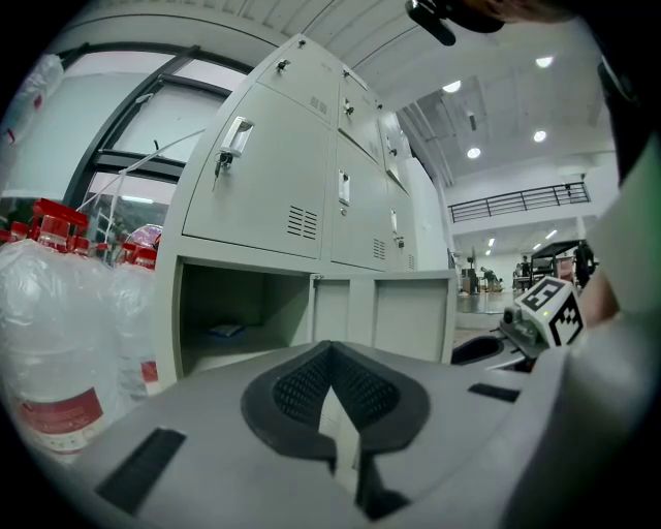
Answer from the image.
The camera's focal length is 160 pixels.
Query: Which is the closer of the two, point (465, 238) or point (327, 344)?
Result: point (327, 344)
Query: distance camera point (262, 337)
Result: 474mm
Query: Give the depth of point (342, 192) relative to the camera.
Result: 413mm
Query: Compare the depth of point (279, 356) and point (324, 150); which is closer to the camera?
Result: point (279, 356)
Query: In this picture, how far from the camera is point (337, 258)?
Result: 379mm
